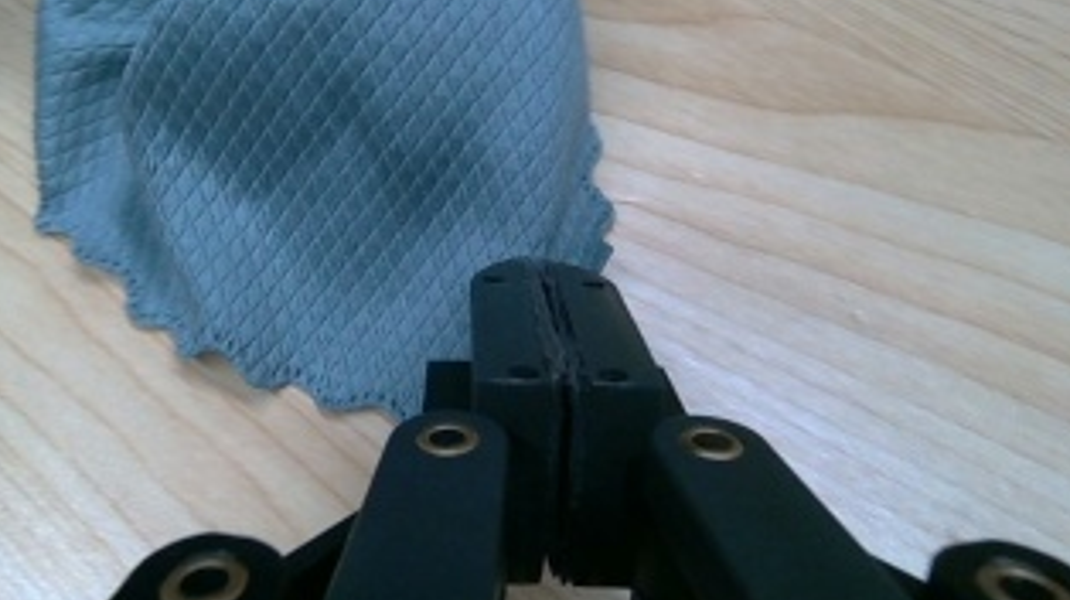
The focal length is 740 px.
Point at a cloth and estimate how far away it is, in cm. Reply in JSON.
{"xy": [318, 138], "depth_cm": 9.6}
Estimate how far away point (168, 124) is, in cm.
9.5
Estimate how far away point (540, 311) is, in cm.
9.0
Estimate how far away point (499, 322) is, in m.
0.086
